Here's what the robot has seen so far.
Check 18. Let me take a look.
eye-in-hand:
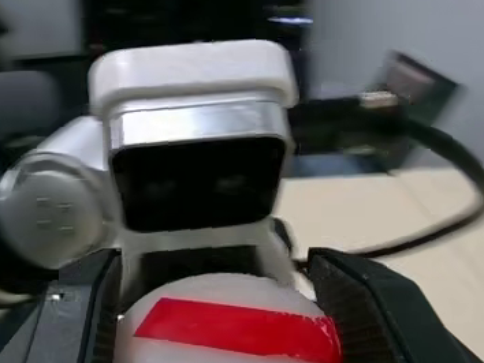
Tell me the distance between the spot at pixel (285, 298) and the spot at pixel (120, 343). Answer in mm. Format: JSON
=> {"value_mm": 29}
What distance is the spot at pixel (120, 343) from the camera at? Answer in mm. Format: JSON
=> {"value_mm": 86}
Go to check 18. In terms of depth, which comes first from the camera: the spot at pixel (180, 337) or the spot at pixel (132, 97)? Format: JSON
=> {"value": "spot at pixel (180, 337)"}
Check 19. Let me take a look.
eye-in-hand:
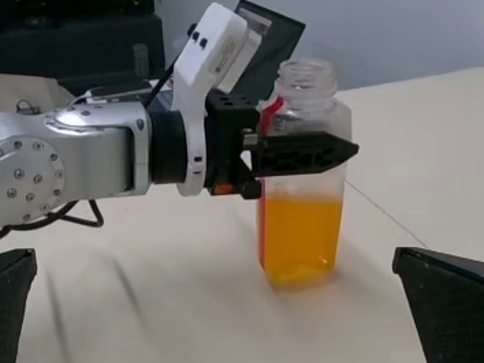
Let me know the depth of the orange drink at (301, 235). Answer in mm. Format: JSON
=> {"value_mm": 400}
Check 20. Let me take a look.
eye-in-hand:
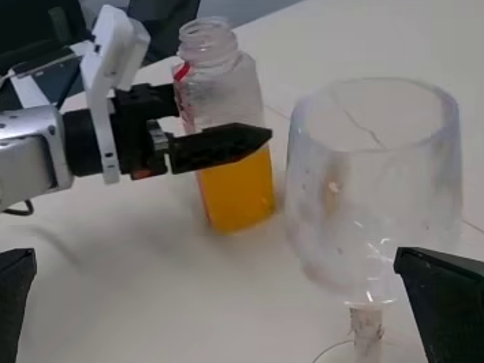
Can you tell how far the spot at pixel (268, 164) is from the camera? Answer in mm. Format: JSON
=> {"value_mm": 419}
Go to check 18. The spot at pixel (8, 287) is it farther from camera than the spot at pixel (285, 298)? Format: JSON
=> {"value": true}
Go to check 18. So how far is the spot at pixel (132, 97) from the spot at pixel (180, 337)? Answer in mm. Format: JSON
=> {"value_mm": 58}
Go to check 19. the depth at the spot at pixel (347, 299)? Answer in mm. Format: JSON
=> {"value_mm": 408}
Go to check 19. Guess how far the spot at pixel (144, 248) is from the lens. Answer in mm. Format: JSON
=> {"value_mm": 463}
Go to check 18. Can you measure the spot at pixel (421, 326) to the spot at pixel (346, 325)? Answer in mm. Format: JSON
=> {"value_mm": 14}
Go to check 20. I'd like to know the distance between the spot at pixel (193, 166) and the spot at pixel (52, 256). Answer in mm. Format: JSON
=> {"value_mm": 153}
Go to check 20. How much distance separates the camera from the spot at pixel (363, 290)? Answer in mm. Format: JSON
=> {"value_mm": 224}
